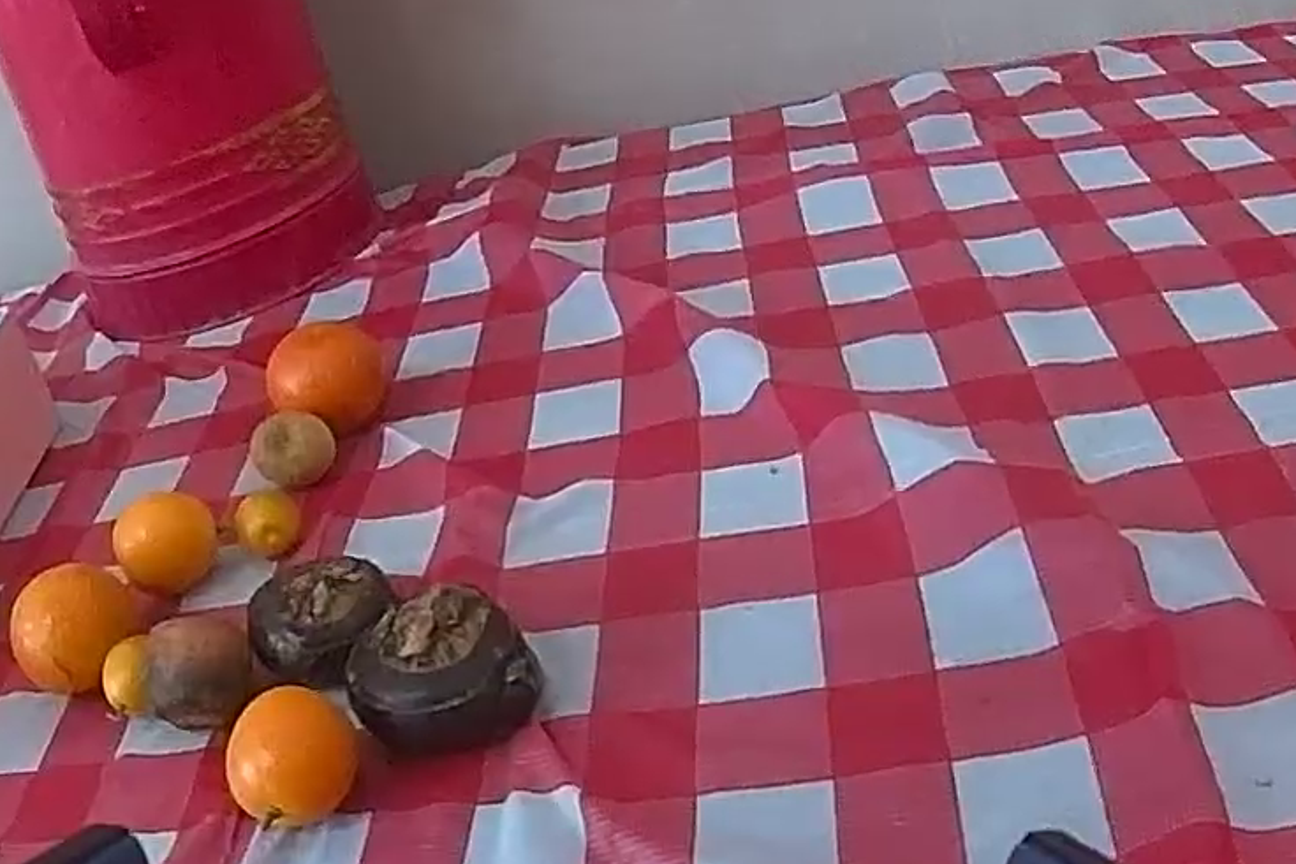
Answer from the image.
Does the brownish fruit at (196, 674) measure less than 4.7 centimetres from side to side? Return a boolean. -> True
distance camera the brownish fruit at (196, 674)
Use centimeters. Use a full sentence. -> Measured from the camera, the brownish fruit at (196, 674) is 31.7 centimetres away.
